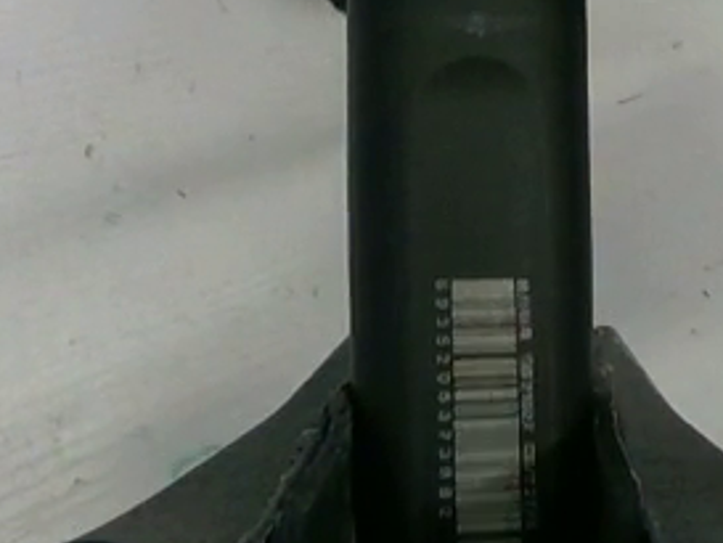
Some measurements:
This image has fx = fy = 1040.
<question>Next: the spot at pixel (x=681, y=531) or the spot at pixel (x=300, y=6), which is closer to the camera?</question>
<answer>spot at pixel (x=681, y=531)</answer>
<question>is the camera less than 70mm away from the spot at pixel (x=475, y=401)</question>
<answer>no</answer>
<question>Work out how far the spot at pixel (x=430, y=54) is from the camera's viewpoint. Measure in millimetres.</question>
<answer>107</answer>
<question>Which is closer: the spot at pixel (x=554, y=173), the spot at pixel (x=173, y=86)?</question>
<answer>spot at pixel (x=554, y=173)</answer>
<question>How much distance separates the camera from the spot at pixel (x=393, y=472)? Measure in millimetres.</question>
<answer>108</answer>
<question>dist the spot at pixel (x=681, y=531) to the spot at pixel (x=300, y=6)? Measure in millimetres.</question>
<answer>241</answer>
